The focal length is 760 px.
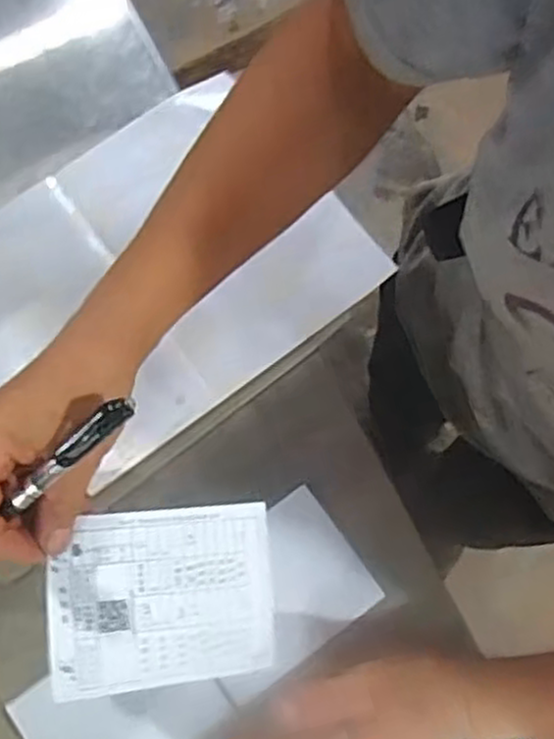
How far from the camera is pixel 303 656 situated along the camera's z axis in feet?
1.681

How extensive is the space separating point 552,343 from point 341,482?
0.202 m

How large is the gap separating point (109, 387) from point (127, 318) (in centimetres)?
3.7

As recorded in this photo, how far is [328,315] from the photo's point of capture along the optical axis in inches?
22.02

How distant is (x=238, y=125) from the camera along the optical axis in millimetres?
396

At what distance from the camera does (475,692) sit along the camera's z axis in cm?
43.4

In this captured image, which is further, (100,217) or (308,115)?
(100,217)

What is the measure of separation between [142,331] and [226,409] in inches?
6.58

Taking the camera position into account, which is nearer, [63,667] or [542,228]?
[542,228]

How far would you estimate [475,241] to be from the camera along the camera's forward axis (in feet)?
1.411

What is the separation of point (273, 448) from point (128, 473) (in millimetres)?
105

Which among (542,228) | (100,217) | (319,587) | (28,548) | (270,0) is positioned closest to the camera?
(542,228)

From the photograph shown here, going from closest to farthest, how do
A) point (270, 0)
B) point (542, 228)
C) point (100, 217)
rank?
point (542, 228), point (100, 217), point (270, 0)

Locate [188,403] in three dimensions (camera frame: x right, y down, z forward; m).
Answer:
(-0.064, 0.024, 0.545)

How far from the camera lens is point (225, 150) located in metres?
0.396

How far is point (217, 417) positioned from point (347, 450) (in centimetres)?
9.7

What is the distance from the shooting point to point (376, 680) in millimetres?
435

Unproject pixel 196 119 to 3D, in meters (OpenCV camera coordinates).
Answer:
(-0.065, -0.200, 0.599)

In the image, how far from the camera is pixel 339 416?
0.558 meters

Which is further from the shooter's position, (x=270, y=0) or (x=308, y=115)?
(x=270, y=0)

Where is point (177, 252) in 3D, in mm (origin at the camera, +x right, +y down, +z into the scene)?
(-52, -61, 394)

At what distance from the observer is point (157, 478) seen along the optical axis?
534 millimetres

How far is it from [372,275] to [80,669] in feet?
1.078
